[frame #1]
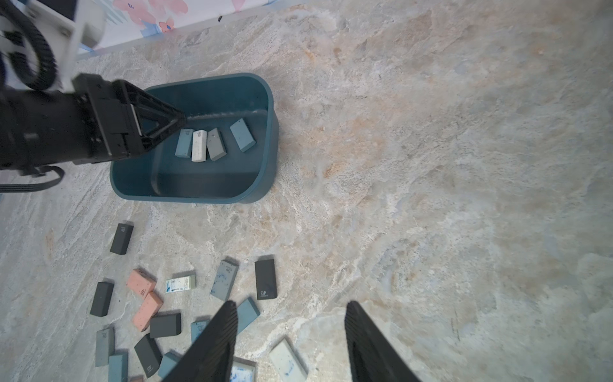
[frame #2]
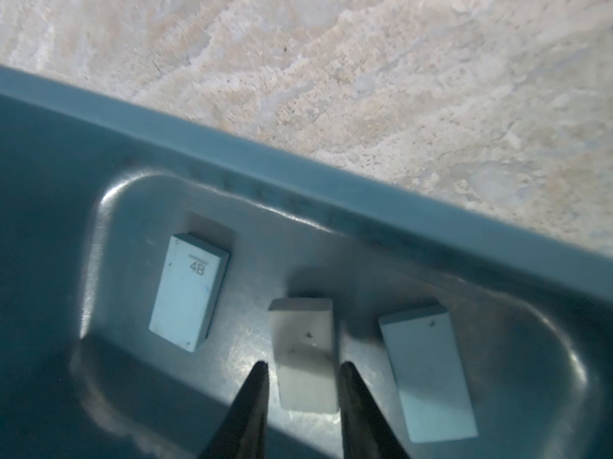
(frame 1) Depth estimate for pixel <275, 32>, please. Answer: Pixel <275, 32> sits 370 mm from the camera.
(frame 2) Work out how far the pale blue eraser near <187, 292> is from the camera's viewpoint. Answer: Looking through the camera, the pale blue eraser near <187, 292> is about 110 mm away.
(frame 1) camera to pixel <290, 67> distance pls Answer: Relative to the camera, pixel <290, 67> sits at a depth of 346 mm.
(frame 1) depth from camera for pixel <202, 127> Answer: Pixel <202, 127> is at a depth of 362 mm.
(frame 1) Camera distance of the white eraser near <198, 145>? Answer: The distance between the lens and the white eraser near <198, 145> is 335 mm.
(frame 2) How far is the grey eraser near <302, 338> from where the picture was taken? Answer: The grey eraser near <302, 338> has a depth from the camera of 103 mm.
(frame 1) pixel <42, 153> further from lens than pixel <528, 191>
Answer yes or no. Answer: no
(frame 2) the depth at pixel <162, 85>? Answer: The camera is separated from pixel <162, 85> by 117 mm.
